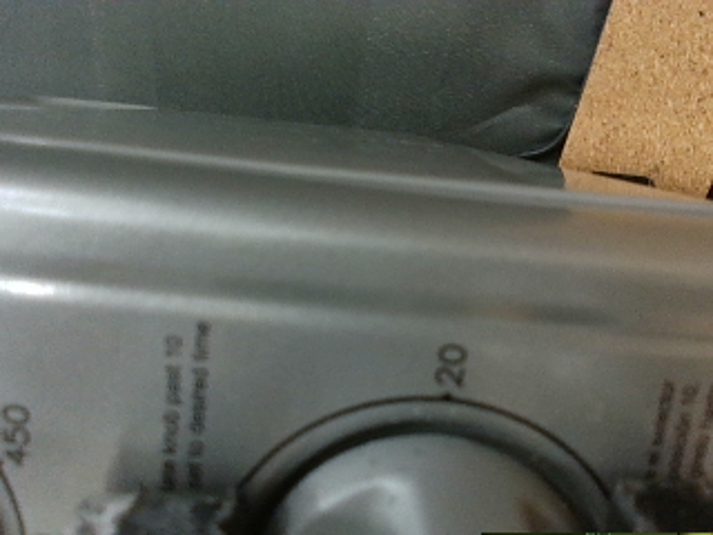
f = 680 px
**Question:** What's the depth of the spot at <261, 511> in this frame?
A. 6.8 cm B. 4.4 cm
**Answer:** A. 6.8 cm

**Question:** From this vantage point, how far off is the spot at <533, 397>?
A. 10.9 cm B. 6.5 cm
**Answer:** B. 6.5 cm

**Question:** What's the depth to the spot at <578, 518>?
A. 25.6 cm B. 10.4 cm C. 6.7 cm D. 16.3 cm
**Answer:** C. 6.7 cm

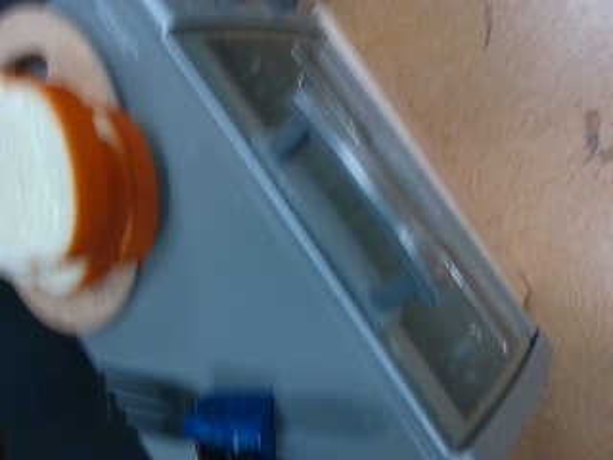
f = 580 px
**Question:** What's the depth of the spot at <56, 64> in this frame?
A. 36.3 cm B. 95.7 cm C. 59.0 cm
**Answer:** A. 36.3 cm

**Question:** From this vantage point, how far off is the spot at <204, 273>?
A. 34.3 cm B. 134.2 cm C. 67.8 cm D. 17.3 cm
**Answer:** A. 34.3 cm

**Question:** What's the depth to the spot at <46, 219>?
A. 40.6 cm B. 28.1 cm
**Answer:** B. 28.1 cm

